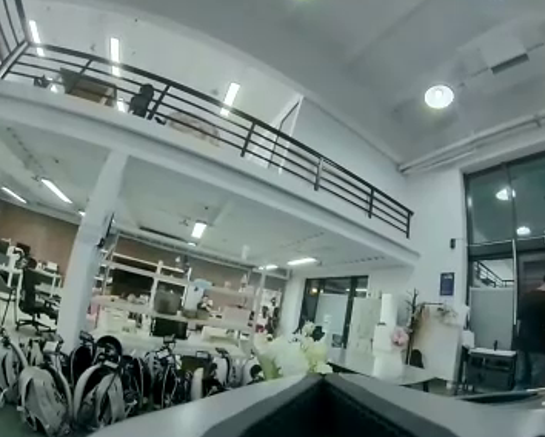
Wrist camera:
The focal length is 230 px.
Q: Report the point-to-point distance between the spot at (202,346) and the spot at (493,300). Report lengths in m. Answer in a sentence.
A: My estimate is 4.51 metres.
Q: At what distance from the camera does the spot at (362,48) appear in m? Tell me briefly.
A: Somewhere near 3.48 metres.
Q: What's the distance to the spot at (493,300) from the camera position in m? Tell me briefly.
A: Estimated at 2.63 metres.
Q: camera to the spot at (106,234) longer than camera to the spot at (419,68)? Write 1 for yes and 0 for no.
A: 0
